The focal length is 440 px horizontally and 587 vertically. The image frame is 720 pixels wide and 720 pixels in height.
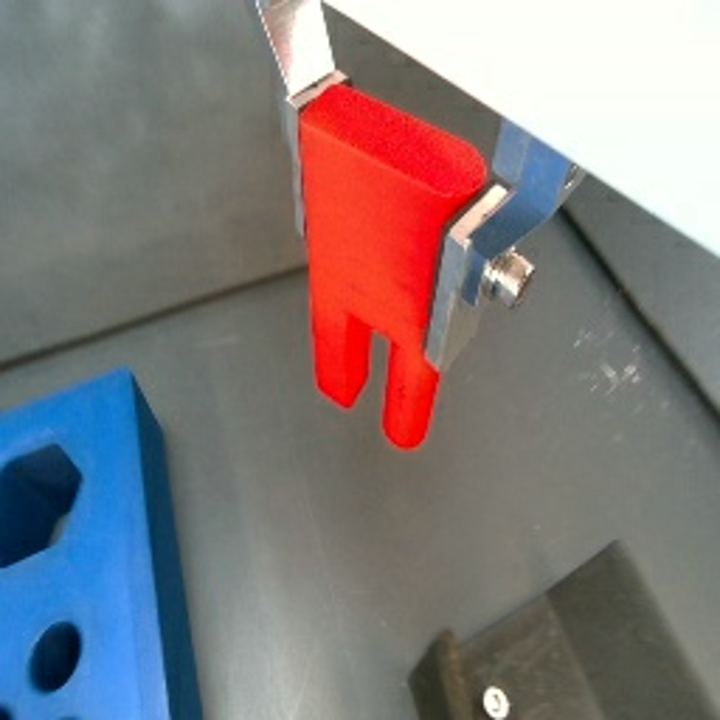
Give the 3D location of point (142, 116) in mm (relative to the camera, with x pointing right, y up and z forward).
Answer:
(-132, 117, 275)

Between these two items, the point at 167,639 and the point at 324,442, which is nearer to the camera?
the point at 167,639

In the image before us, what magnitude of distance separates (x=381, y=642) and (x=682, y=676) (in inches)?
4.97

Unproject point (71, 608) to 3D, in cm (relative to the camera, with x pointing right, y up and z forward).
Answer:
(-11.1, -7.3, 17.3)

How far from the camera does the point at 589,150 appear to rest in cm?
7.0

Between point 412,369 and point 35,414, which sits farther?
point 35,414

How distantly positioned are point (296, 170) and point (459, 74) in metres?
0.07

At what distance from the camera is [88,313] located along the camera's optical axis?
284 millimetres

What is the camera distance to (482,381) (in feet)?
0.94

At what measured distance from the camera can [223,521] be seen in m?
0.24

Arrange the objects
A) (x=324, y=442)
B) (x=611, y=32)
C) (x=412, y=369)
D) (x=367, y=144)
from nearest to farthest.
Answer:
1. (x=611, y=32)
2. (x=367, y=144)
3. (x=412, y=369)
4. (x=324, y=442)

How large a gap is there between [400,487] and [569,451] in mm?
105

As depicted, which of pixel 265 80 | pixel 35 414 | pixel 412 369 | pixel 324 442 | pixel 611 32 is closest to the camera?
pixel 611 32

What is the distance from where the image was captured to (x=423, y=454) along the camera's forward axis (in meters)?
0.26

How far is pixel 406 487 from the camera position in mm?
252

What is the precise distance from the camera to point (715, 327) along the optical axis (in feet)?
0.90

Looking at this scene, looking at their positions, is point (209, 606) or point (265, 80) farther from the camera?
point (265, 80)

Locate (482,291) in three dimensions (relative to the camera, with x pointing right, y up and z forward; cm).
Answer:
(3.4, 1.4, 11.4)

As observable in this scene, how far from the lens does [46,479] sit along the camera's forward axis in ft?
0.71

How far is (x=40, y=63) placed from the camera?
0.26m

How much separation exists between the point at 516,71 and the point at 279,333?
0.24m

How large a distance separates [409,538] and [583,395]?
138 mm

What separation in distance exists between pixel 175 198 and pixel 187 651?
0.671ft
